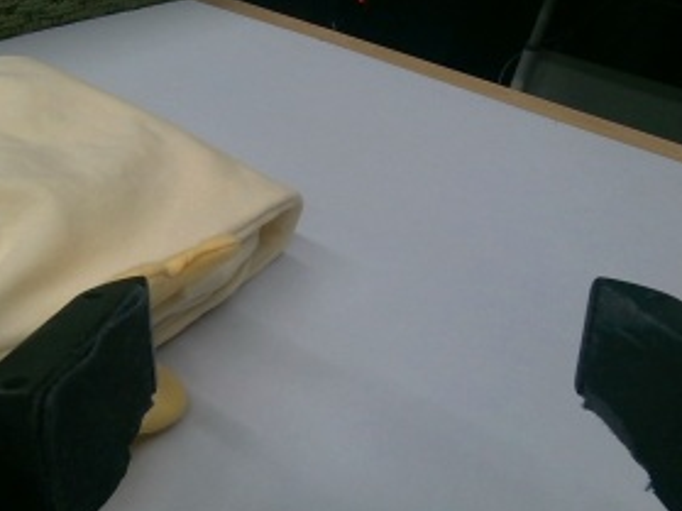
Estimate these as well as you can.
**Question:** Estimate how far from the lens the point at (282,363) is. No need to be exact. Write numbers in words.
**Answer:** One hundred eighty-two millimetres

**Question:** depth of the point at (409,235)
No need to be exact. Write numbers in words.
**Answer:** Two hundred fifty-three millimetres

**Question:** Depth of the point at (123,507) from the viewer? No need to be exact. Write numbers in words.
**Answer:** One hundred thirty-five millimetres

**Question:** From where this photo was taken, how far away is the point at (663,470)? No need to be exact. Write numbers in words.
**Answer:** Seventy-seven millimetres

**Question:** Give me the depth of the point at (497,121). No need to be exact. Write numbers in words.
**Answer:** Three hundred seventy-eight millimetres

**Question:** i need the depth for the point at (421,199)
No need to be exact. Write numbers in words.
**Answer:** Two hundred eighty millimetres

**Question:** How far are the point at (409,235) and the point at (497,121) from each other? No need to be exact. Write numbers in words.
**Answer:** One hundred seventy millimetres

**Question:** If I'm looking through this camera, how far away is the point at (631,270)? No need to be exact. Write numbers in words.
**Answer:** Two hundred sixty-two millimetres

